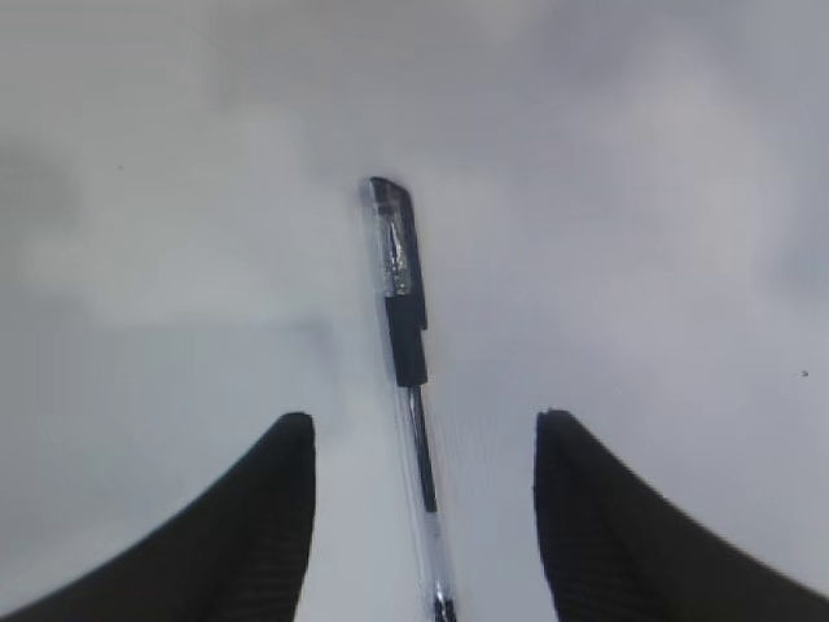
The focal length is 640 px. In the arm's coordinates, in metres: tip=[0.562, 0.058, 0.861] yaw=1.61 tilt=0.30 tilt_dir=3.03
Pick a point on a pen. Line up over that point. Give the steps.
Pen: at (403, 337)
Where the gripper would land: (411, 372)
Gap right in the image ≈ -0.003 m
Gap up in the image ≈ 0.011 m
Image right, in the arm's axes = (cos(yaw), sin(yaw)) = (cos(1.61), sin(1.61)) = (-0.039, 0.999)
Image up, in the arm's axes = (-sin(yaw), cos(yaw)) = (-0.999, -0.039)
Move = gap right × image right + gap up × image up = -0.003 × (-0.039, 0.999) + 0.011 × (-0.999, -0.039) = (-0.011, -0.003) m
Target = tip + move = (0.562, 0.058) + (-0.011, -0.003) = (0.551, 0.055) m
Length of the move = √((-0.011)² + (-0.003)²) = 0.011 m
Already lined up (within 0.02 m)? 0.011 < 0.02, so yes
